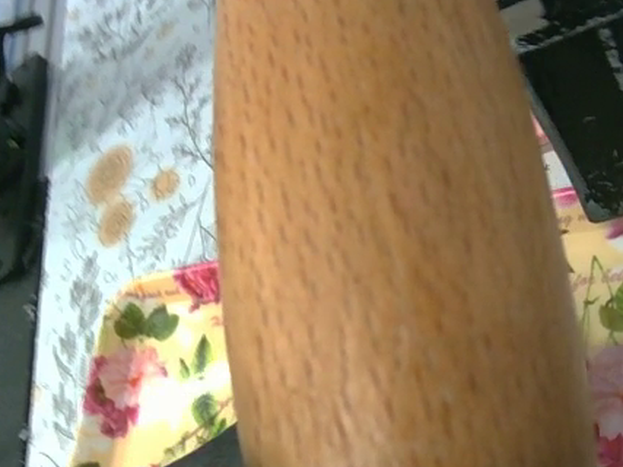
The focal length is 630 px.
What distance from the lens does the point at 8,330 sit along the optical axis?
39.0cm

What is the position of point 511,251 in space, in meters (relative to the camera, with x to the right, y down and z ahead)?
(0.021, 0.002, 0.063)

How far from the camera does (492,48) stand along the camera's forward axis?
76mm

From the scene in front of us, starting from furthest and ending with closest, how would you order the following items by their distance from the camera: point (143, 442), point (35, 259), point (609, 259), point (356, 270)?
1. point (35, 259)
2. point (143, 442)
3. point (609, 259)
4. point (356, 270)

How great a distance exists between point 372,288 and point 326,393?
0.036 feet

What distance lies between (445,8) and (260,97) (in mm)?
24

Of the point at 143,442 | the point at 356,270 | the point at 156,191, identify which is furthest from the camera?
the point at 156,191

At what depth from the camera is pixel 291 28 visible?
0.237 ft

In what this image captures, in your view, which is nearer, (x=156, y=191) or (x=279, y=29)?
(x=279, y=29)

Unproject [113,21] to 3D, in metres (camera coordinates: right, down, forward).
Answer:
(-0.141, -0.152, 0.489)

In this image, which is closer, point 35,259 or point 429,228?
point 429,228

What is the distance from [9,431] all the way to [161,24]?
0.27 m

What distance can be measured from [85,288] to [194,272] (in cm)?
10.1

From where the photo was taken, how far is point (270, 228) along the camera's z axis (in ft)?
0.21

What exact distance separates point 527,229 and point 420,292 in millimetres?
16

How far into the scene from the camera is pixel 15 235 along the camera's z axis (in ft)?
1.36

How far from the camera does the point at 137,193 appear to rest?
37.7 centimetres

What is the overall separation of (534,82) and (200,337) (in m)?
0.19

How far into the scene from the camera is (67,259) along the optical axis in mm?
390

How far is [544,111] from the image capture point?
0.17 meters

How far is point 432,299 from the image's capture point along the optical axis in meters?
0.06

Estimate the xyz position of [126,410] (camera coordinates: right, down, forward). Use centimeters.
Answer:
(-8.5, 8.3, 29.9)
